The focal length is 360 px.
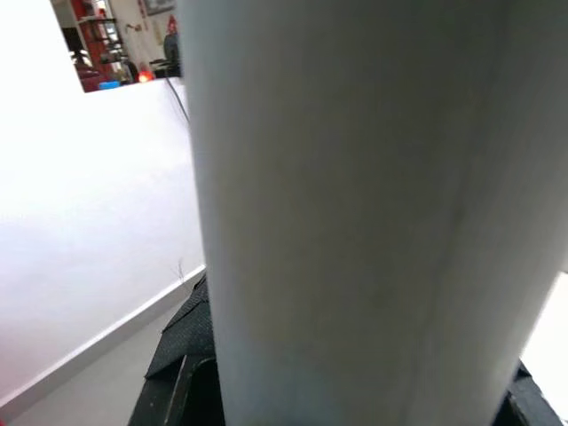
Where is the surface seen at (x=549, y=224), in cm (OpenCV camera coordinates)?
(3.5, 0.2, 4.9)

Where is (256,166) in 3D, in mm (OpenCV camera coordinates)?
(-4, -6, 49)

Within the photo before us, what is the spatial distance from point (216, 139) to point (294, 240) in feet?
0.06

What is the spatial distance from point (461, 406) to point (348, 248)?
0.04m

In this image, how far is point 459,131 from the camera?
4.3 centimetres

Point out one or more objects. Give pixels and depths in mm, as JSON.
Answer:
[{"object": "leg", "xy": [373, 213], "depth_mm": 47}]

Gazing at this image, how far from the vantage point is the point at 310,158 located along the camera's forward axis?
46 mm

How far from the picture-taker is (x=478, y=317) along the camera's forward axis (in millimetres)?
52

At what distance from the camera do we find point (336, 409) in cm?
5.9

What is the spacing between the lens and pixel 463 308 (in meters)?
0.05

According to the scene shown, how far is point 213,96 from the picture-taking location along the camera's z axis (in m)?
0.05

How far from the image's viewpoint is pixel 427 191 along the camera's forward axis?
0.04 metres

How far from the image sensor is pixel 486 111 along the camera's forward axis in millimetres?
42

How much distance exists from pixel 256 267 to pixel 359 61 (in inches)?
1.24
